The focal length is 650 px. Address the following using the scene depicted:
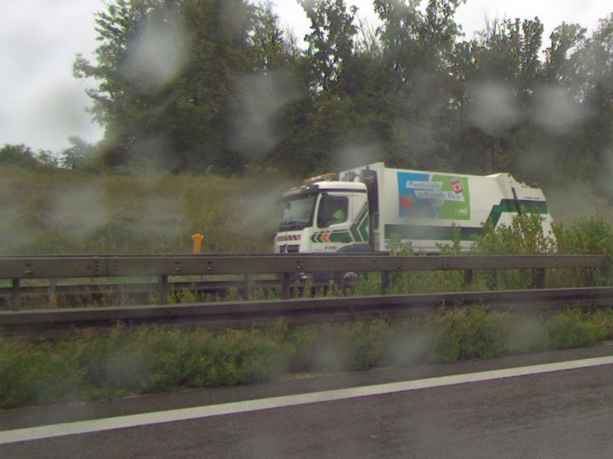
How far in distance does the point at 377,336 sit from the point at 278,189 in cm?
3280

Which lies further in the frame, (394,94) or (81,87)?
(394,94)

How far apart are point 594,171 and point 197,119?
46194 millimetres

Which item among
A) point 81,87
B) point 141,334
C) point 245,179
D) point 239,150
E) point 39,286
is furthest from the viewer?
point 239,150

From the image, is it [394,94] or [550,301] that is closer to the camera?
[550,301]

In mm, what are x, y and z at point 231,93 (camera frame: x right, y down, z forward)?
(-6007, -10763, 54163)

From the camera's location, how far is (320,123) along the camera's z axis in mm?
51330

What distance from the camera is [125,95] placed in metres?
47.7

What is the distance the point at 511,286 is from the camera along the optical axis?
10.2 m

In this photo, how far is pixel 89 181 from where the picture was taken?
116ft

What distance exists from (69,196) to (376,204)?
20.4m

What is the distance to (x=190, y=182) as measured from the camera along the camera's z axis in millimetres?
37875

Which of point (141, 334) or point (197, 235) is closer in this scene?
point (141, 334)

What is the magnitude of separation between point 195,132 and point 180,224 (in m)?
17.0

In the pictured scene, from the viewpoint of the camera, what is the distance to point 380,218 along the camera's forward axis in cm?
1788

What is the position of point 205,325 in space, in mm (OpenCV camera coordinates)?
(-1013, 938, 6793)

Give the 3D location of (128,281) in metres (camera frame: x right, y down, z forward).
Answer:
(-2.42, 0.69, 9.30)

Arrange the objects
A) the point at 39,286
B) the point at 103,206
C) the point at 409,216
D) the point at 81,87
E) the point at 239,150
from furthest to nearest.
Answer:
1. the point at 239,150
2. the point at 81,87
3. the point at 103,206
4. the point at 409,216
5. the point at 39,286

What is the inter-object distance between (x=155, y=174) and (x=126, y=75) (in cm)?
1032

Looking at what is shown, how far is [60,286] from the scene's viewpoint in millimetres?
8936

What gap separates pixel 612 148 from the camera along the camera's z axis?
2770 inches

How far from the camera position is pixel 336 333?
7358 millimetres

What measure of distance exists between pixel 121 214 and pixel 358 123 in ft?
94.6
